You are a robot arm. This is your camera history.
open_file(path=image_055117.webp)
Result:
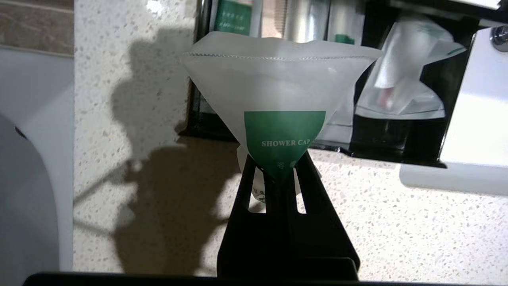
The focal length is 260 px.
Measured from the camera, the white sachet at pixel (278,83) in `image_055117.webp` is 84 mm away.
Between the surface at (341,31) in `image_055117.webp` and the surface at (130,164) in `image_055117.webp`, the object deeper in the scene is the surface at (130,164) in `image_055117.webp`.
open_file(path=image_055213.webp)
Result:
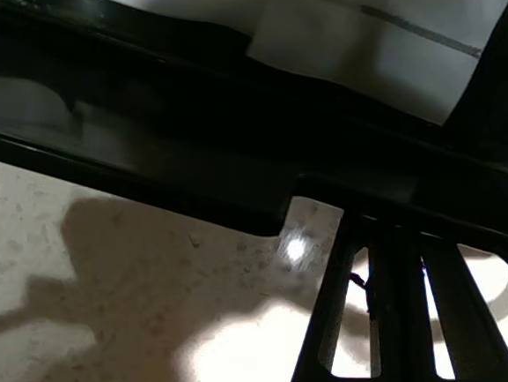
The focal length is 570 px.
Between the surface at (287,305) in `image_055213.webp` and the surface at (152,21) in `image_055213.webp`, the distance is 86 mm.
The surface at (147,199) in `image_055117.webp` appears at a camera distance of 247 mm.
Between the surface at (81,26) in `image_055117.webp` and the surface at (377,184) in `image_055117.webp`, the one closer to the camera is the surface at (81,26) in `image_055117.webp`.
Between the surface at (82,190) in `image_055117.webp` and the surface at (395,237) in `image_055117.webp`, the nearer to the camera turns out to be the surface at (82,190) in `image_055117.webp`.
